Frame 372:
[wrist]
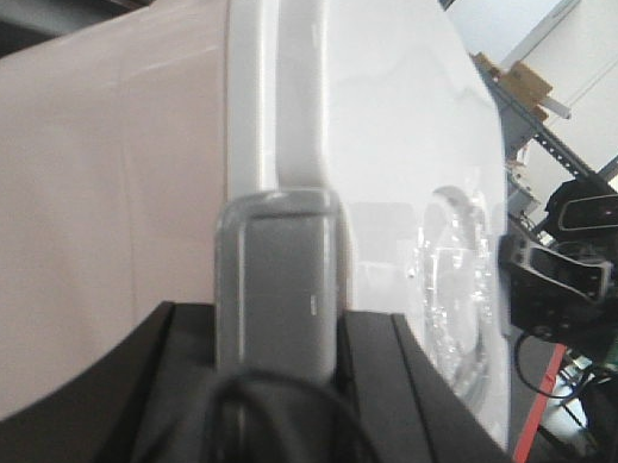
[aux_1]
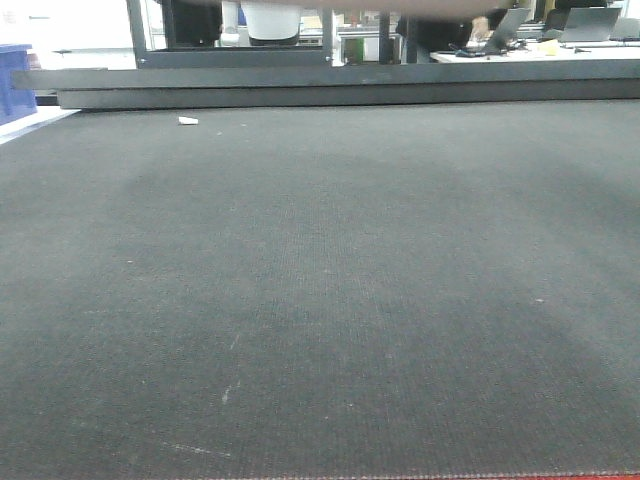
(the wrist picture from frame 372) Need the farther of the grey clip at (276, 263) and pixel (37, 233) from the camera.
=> Pixel (37, 233) is more distant.
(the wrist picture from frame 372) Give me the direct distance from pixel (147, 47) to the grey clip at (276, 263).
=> About 8.1 centimetres apart.
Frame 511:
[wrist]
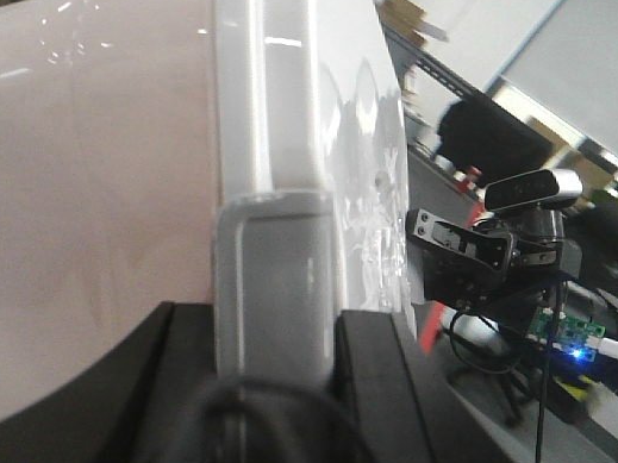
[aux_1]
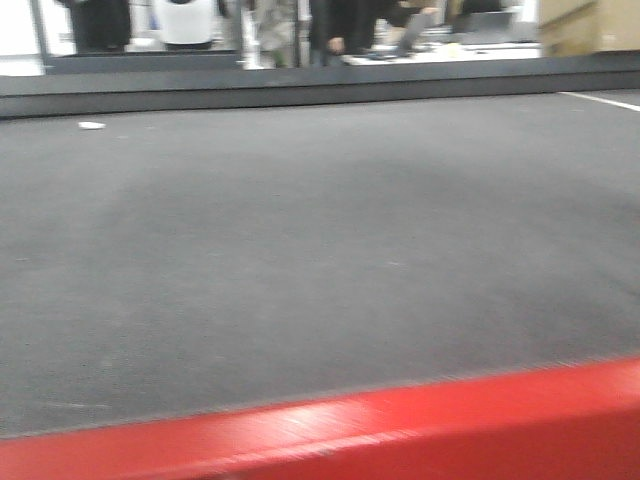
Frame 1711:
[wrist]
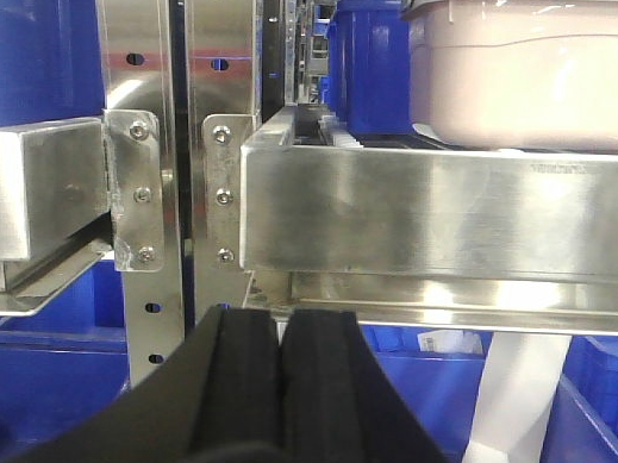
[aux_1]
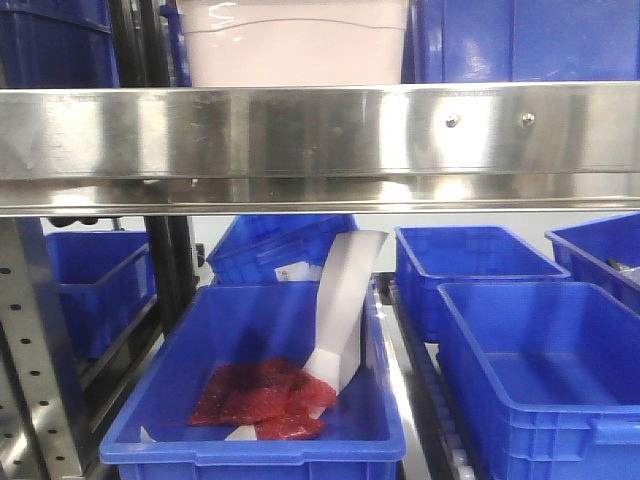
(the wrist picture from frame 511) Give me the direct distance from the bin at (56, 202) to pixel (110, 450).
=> They're about 11.6 centimetres apart.
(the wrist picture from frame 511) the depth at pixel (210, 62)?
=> About 10.0 centimetres.
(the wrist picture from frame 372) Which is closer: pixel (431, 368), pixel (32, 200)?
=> Pretty sure it's pixel (431, 368).
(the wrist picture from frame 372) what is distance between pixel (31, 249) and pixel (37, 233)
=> Estimated: 0.5 centimetres.
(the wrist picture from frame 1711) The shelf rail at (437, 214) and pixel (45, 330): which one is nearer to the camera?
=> The shelf rail at (437, 214) is nearer the lens.
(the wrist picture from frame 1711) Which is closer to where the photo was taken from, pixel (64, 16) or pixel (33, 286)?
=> Pixel (33, 286) is closer.
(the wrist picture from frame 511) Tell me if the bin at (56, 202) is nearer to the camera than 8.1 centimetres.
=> No
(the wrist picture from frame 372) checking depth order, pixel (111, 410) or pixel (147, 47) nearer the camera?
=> The closer one is pixel (111, 410).
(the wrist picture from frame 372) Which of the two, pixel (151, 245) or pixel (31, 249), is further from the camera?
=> Pixel (31, 249).
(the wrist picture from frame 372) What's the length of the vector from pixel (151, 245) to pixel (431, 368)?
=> 7.8 centimetres or so.
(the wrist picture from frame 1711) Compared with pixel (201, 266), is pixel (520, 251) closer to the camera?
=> Yes
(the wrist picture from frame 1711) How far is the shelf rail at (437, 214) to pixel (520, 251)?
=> I get 4.7 centimetres.
